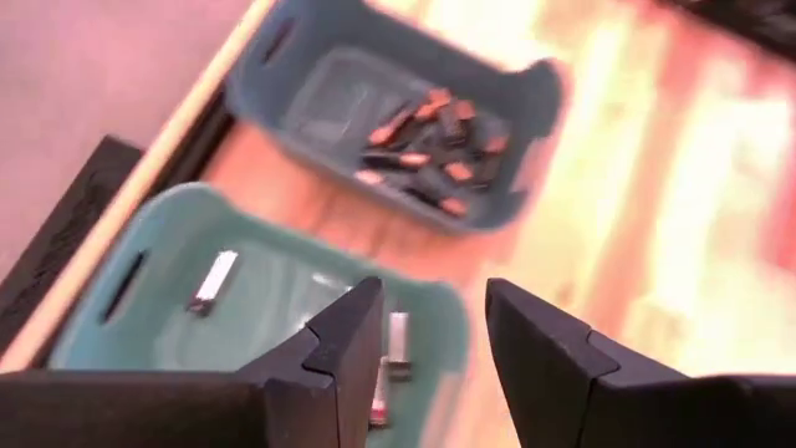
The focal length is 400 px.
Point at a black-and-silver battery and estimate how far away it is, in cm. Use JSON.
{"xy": [399, 316], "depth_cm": 29.8}
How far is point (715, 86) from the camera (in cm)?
38.8
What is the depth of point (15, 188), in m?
1.04
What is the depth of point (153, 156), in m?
0.30
